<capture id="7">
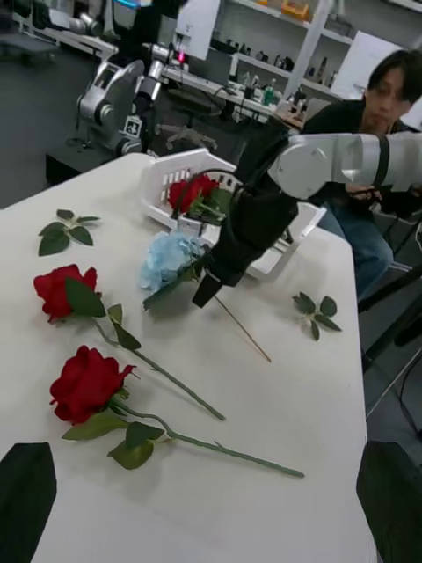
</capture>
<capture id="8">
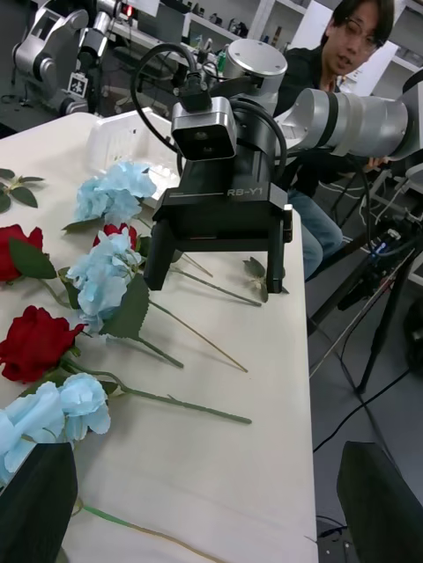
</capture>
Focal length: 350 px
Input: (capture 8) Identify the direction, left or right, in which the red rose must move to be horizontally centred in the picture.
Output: Right.
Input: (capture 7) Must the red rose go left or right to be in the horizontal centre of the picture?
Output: Right.
